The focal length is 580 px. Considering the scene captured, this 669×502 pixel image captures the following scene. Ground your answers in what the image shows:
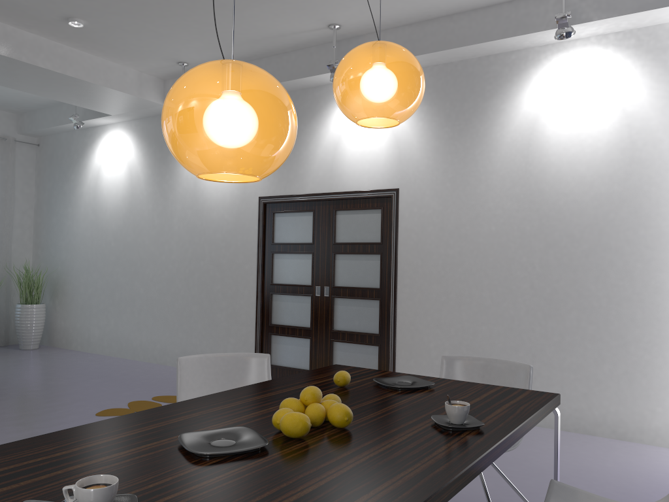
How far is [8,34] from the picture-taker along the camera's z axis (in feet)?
17.9

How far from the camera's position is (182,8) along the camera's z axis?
5030mm

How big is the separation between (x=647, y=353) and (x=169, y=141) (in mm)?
4181

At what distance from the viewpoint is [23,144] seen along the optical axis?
8.90m

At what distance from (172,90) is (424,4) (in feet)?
13.0

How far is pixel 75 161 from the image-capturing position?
27.8 ft

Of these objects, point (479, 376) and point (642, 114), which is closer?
point (479, 376)

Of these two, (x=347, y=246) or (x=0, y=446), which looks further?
(x=347, y=246)

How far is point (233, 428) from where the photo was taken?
69.2 inches

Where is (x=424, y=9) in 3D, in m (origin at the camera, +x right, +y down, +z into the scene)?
(0.77, -2.06, 4.94)

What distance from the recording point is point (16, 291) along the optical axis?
8826 mm

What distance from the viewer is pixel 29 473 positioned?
4.58 feet

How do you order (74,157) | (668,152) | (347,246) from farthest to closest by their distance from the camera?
(74,157) > (347,246) > (668,152)

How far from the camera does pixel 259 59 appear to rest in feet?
20.4

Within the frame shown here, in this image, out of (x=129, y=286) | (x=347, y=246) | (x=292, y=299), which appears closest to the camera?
(x=347, y=246)

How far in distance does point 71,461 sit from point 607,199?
14.1 feet

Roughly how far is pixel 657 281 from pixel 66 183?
7.77 m

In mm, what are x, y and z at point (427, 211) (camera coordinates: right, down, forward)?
(871, -370, 5422)

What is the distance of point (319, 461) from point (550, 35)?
169 inches

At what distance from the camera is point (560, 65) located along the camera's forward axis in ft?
15.8

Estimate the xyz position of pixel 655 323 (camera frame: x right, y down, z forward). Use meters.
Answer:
(2.42, 0.55, 4.37)

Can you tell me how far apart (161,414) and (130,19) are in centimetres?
443

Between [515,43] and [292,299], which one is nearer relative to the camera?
[515,43]
